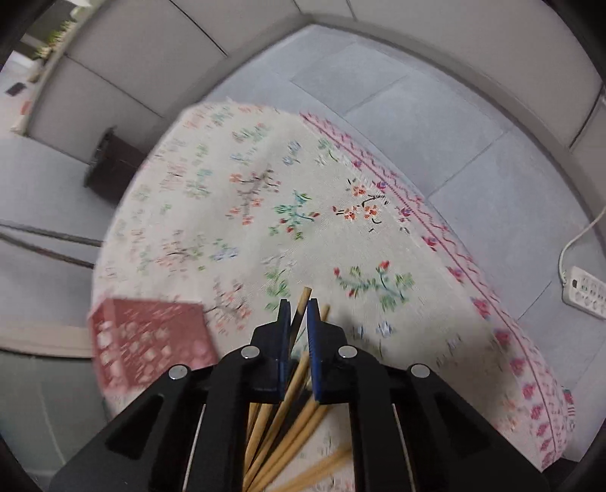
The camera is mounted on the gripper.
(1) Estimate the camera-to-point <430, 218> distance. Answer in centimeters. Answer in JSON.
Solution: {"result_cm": 15.0}
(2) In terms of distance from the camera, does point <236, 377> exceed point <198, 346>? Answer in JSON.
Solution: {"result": false}
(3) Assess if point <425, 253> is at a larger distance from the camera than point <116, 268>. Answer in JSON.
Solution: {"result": false}
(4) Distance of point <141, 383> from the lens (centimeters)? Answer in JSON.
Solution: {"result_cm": 11.3}
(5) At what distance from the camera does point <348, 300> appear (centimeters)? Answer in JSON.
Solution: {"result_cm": 15.3}
